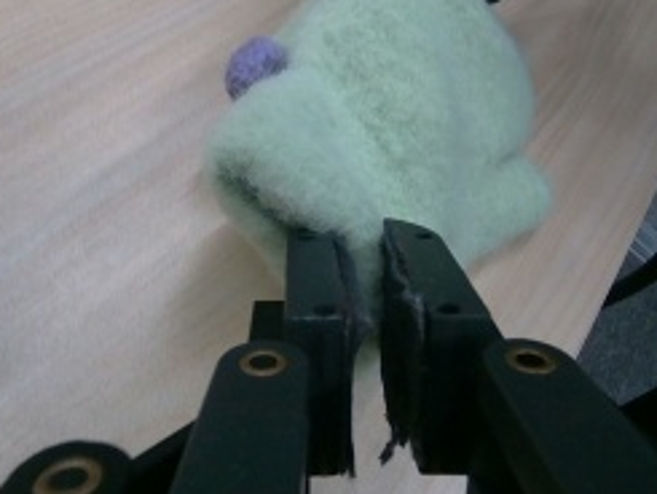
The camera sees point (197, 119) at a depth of 14.5cm.
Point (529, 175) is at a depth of 15.8cm.
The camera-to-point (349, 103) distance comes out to 10.5cm.
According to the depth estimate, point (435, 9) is 12.0cm from the camera.
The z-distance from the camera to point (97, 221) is 12.4cm.
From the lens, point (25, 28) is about 13.7cm away.
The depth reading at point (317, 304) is 7.6cm.
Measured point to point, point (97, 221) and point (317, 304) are 7.0cm apart.
